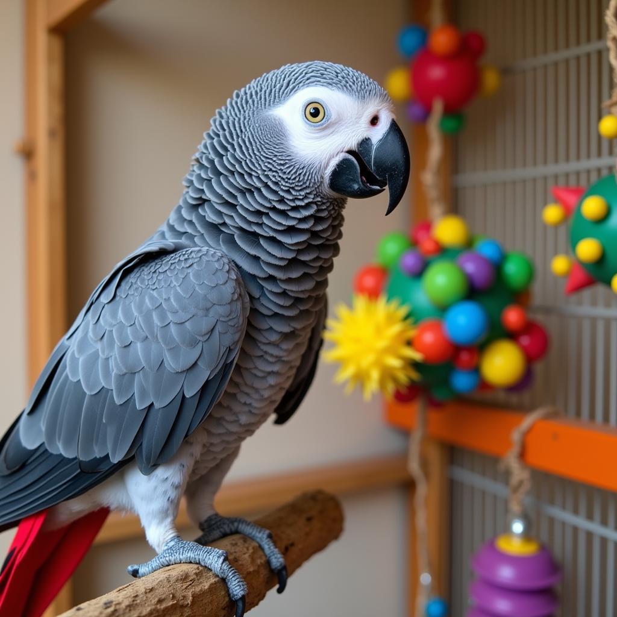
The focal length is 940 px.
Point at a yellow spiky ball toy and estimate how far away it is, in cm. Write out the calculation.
Location: (372, 346)
Endpoints: (356, 296), (388, 395)
Span in pixels = √((388 - 356)² + (395 - 296)²) = 104 px
True span ≈ 5.8 cm
Distance from the camera = focal length × true span / span in pixels = 940 × 5.8 / 104 = 52.4 cm
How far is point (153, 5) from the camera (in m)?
0.55
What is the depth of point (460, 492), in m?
0.65
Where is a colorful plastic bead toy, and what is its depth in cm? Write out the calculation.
Location: (441, 73)
Endpoints: (387, 75), (499, 73)
Span in pixels = √((499 - 387)² + (75 - 73)²) = 112 px
True span ≈ 6.8 cm
Distance from the camera = focal length × true span / span in pixels = 940 × 6.8 / 112 = 57.1 cm
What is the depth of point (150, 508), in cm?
37.1
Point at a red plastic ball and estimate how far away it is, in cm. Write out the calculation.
Location: (444, 79)
Endpoints: (411, 76), (479, 82)
Span in pixels = √((479 - 411)² + (82 - 76)²) = 68 px
True span ≈ 4.1 cm
Distance from the camera = focal length × true span / span in pixels = 940 × 4.1 / 68 = 56.7 cm
